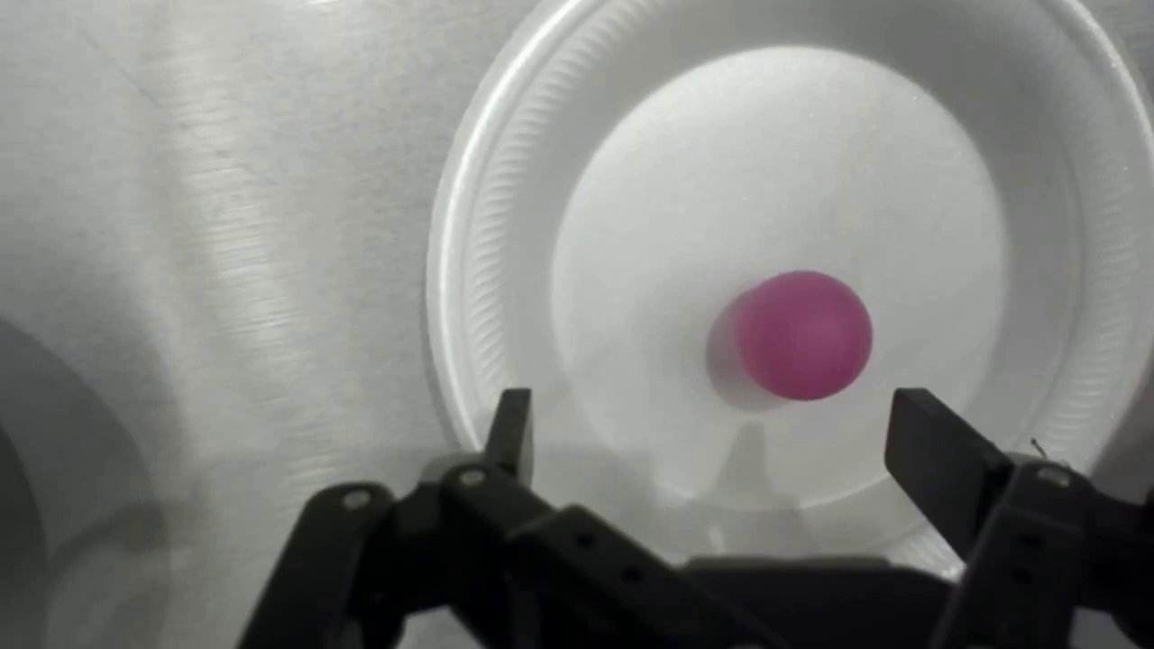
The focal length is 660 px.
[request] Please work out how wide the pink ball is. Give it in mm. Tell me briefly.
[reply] The pink ball: about 38mm.
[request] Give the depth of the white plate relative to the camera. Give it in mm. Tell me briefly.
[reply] Around 205mm.
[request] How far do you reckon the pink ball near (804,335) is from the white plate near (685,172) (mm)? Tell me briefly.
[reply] Looks like 63mm.
